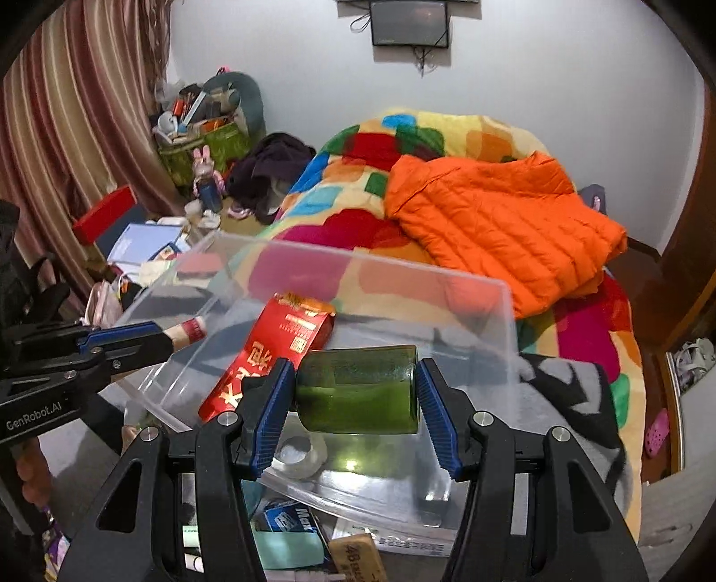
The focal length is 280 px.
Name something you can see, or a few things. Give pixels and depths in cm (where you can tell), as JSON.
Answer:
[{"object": "packet", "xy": [268, 353], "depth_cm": 20.7}, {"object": "green glass bottle", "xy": [358, 389]}, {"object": "bin", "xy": [505, 313], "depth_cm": 15.3}]

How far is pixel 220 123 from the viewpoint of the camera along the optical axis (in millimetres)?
1296

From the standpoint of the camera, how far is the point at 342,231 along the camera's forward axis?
460 millimetres

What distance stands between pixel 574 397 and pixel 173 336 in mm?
290

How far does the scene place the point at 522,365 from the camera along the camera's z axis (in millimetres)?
189

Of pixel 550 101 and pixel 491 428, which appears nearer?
pixel 491 428

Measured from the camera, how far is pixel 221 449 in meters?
0.062

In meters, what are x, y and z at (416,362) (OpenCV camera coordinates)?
(0.027, 0.027, 0.111)

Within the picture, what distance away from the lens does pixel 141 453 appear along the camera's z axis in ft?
0.173

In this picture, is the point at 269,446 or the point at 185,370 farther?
the point at 185,370

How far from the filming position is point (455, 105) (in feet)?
3.861

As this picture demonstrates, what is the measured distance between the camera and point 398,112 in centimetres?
131.0

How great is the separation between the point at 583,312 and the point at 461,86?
4.529 feet

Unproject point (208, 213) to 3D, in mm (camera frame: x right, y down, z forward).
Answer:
(-539, -315, 911)

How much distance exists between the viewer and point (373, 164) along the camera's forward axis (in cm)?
65.5

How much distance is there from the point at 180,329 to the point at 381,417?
126 millimetres

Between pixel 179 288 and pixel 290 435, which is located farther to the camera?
pixel 179 288

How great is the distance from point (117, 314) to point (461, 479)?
829mm
